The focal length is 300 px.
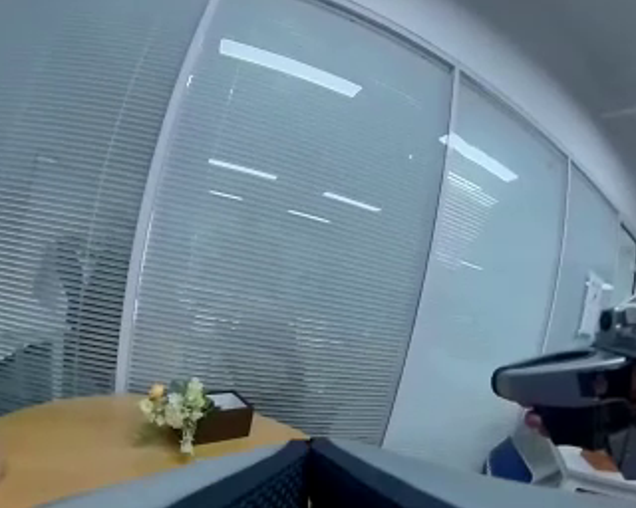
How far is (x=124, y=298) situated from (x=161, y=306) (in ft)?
0.434

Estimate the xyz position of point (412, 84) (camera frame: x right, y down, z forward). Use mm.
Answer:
(439, -811, 1320)

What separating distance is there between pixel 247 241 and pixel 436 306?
0.894 metres

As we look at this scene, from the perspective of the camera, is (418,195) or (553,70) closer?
(418,195)

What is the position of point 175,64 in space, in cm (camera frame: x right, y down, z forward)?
(-51.5, -71.4, 97.8)

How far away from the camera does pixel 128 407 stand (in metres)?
0.754

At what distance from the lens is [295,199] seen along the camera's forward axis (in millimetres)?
1116

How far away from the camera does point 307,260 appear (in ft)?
3.697

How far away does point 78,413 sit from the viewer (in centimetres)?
63.0

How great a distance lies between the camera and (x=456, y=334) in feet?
4.515

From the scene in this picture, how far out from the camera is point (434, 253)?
1.329 meters

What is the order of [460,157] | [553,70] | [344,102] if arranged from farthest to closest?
[553,70]
[460,157]
[344,102]

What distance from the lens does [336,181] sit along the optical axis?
1172 millimetres

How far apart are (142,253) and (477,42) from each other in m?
2.087

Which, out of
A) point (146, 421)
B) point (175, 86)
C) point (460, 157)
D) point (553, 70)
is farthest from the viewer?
point (553, 70)

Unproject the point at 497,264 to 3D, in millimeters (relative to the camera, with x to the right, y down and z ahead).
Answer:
(972, 40, 1491)

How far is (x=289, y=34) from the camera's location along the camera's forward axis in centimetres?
112.1

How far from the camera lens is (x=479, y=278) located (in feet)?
4.716

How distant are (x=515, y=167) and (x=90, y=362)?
2.256 m

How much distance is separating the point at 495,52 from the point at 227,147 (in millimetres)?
1771

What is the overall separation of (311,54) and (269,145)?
45.7cm

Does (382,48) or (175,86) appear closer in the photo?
(175,86)

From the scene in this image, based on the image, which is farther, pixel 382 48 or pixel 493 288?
pixel 493 288
